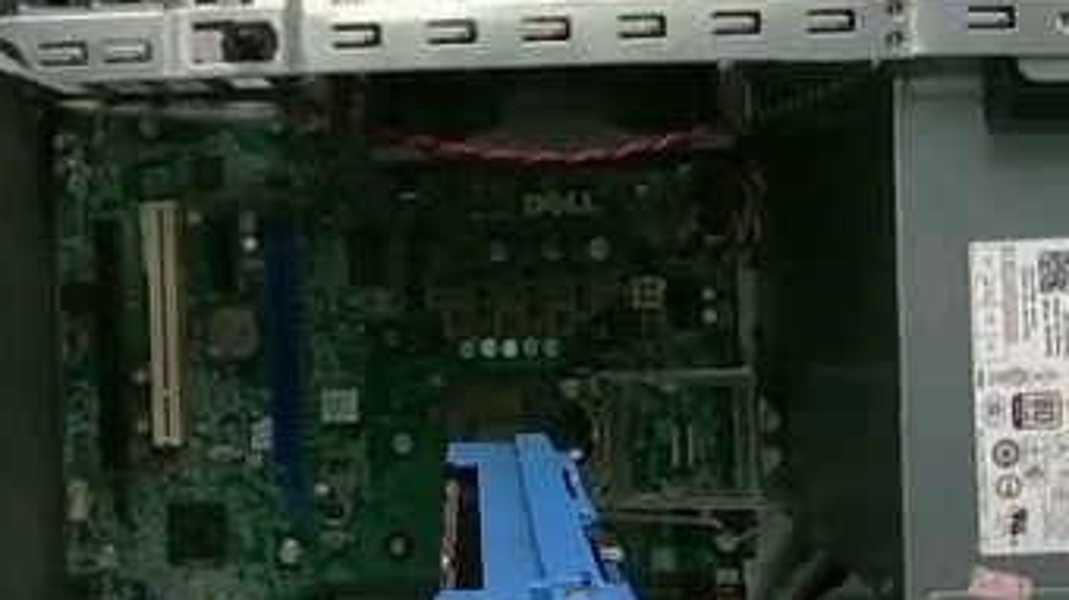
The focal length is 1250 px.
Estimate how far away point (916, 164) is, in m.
0.304
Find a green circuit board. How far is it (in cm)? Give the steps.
Position in the image: (300, 312)
Edges: (67, 445), (759, 417)
Apparent span = √((759 − 67)² + (445 − 417)²) = 693 px
Actual span ≈ 24.5 cm
Distance from the camera = focal length × actual span ÷ apparent span = 1250 × 24.5 ÷ 693 = 44.2 cm
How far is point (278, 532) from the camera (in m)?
0.447
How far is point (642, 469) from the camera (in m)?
0.441
